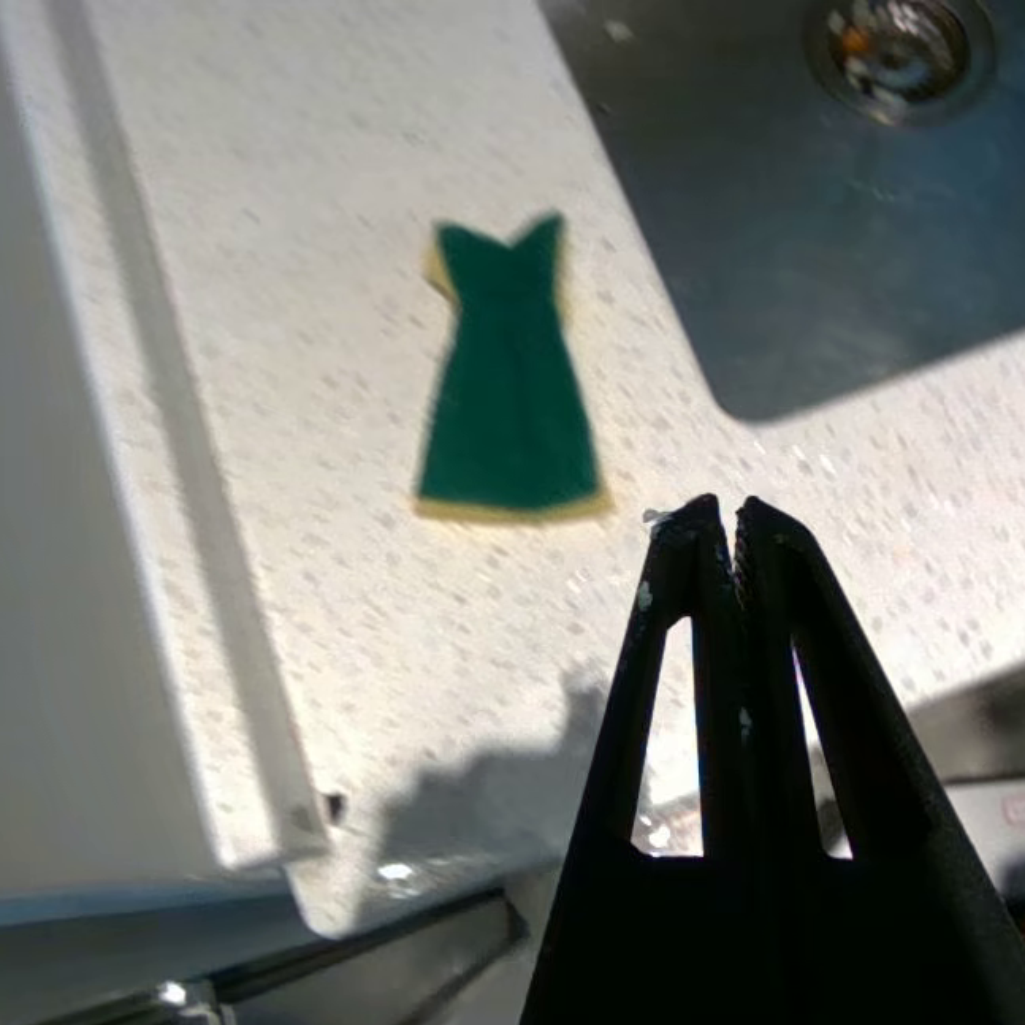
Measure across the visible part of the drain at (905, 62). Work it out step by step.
Real size: about 11.0 cm
Edge pixels: (810, 62), (994, 62)
Size in the image = 994 - 810 = 184 px
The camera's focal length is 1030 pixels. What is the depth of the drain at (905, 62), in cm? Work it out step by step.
Distance from the camera = focal length * real size / size in the image = 1030 * 11.0 / 184 = 61.6 cm
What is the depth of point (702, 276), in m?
0.579
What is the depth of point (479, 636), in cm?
31.0
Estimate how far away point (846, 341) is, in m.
0.562
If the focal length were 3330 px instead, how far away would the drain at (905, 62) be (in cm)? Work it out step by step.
Distance from the camera = focal length * real size / size in the image = 3330 * 11.0 / 184 = 199.1 cm
